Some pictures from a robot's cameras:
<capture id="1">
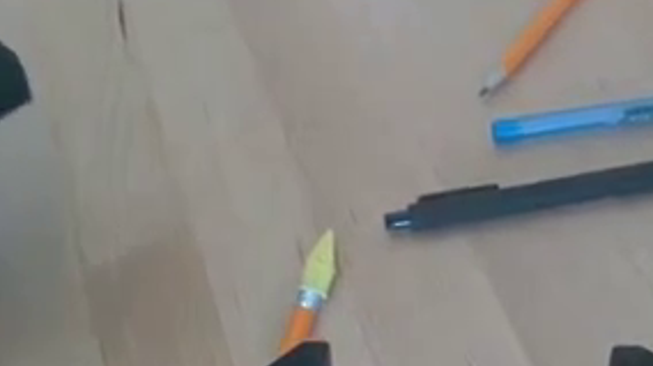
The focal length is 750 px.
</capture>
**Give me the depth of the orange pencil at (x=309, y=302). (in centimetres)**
26.1

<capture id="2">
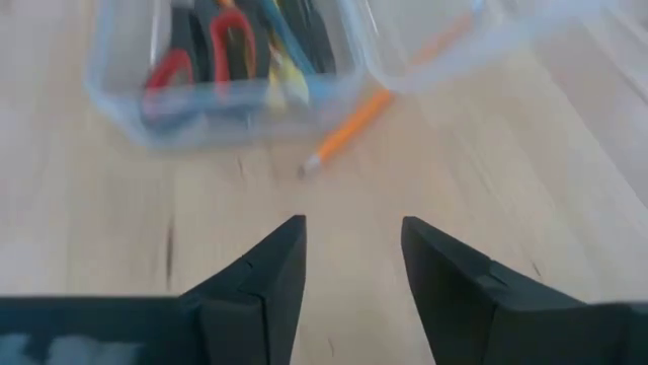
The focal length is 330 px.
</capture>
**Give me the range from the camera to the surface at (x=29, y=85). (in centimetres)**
18.6

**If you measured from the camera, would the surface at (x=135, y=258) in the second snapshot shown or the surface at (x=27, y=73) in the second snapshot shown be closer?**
surface at (x=135, y=258) in the second snapshot shown

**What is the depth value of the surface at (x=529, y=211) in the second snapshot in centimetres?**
16.7

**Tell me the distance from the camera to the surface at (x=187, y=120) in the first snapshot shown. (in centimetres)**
32.7

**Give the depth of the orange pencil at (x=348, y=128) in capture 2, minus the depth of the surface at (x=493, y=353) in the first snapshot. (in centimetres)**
-5.6

